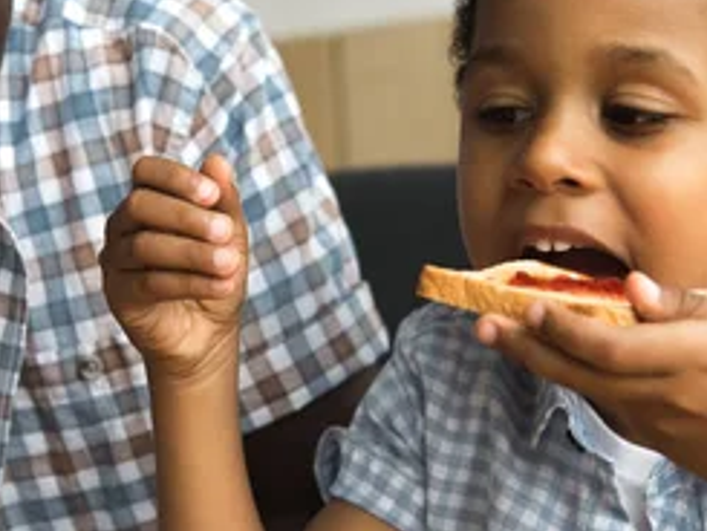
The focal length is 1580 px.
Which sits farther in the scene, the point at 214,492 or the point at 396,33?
the point at 396,33

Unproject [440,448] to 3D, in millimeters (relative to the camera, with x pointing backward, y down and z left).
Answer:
(-1445, 166, -77)

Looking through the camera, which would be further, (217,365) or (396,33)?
(396,33)

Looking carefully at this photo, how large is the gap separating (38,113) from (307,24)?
7.16 feet

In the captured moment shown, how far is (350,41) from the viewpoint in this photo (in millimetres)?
3635

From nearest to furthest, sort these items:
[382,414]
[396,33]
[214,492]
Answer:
[214,492] < [382,414] < [396,33]

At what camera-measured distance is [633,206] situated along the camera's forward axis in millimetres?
1260

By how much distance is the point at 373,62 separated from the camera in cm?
361

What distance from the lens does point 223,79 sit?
167 centimetres

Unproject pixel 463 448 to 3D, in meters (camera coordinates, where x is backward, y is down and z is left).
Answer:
(-1.44, 0.17, -0.10)

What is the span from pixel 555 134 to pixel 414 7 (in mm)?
2434

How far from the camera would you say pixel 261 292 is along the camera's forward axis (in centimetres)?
162

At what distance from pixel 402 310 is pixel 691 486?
3.32ft

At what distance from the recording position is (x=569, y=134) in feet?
4.10

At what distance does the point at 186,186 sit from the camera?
118cm

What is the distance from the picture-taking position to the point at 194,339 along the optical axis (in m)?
1.22

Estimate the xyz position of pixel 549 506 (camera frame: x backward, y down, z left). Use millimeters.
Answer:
(-1391, 208, -168)

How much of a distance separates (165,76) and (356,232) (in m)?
0.76

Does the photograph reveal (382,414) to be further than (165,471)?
Yes

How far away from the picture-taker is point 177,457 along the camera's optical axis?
1251 mm

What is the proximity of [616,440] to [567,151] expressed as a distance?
0.94 feet

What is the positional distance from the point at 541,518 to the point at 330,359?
0.34m

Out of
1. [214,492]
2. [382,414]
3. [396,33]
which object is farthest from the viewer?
[396,33]
